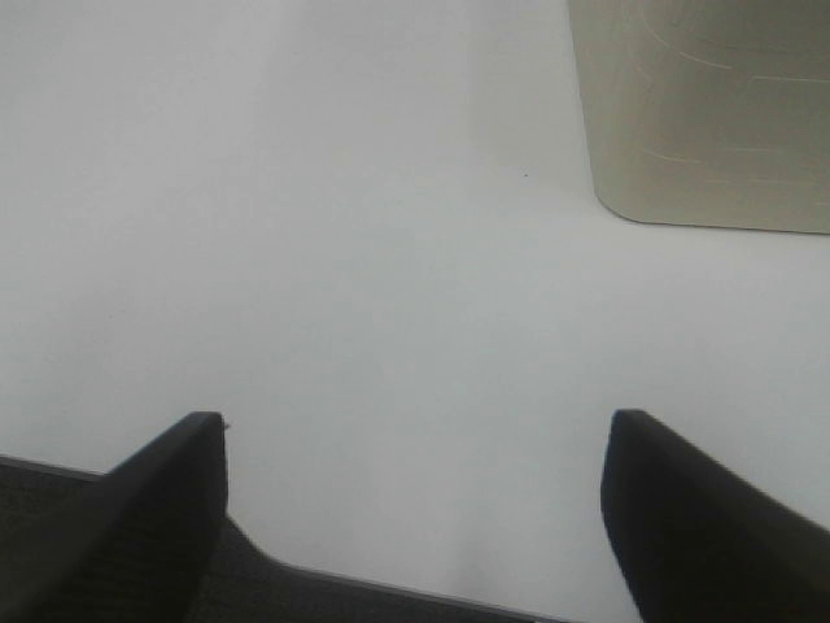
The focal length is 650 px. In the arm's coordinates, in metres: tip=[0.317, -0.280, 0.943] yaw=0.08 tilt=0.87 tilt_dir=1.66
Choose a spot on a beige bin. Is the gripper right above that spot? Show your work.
Beige bin: at (707, 112)
Where the gripper would land: (408, 572)
Offset right in the image ≈ 0.148 m
Offset up in the image ≈ 0.204 m
Image right, in the arm's axes = (cos(yaw), sin(yaw)) = (cos(0.08), sin(0.08)) = (0.997, 0.080)
Image up, in the arm's axes = (-sin(yaw), cos(yaw)) = (-0.080, 0.997)
Move = offset right × image right + offset up × image up = 0.148 × (0.997, 0.080) + 0.204 × (-0.080, 0.997) = (0.131, 0.215) m
Goal = tip + move = (0.317, -0.280) + (0.131, 0.215) = (0.448, -0.065) m
Distance to move = √(0.131² + 0.215²) = 0.252 m
Lined up (within 0.02 m)? 0.252 ≥ 0.02, so no
